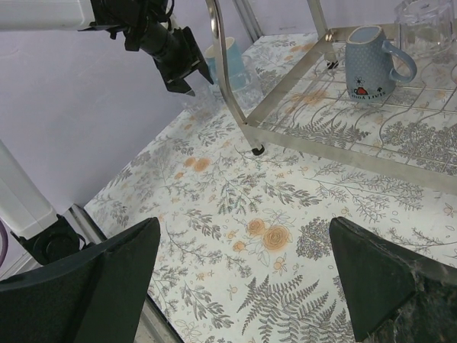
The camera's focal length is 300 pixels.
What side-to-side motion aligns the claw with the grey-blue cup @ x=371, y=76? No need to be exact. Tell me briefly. It's 172 millimeters right.
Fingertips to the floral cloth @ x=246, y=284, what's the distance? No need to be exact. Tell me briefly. It measures 270 millimeters.
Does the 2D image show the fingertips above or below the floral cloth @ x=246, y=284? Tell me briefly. The fingertips appear above the floral cloth @ x=246, y=284 in the 2D image.
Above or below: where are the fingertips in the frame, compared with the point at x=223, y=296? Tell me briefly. In the frame, the fingertips are above the point at x=223, y=296.
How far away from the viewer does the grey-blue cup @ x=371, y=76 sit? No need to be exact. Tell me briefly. Roughly 408 millimeters.
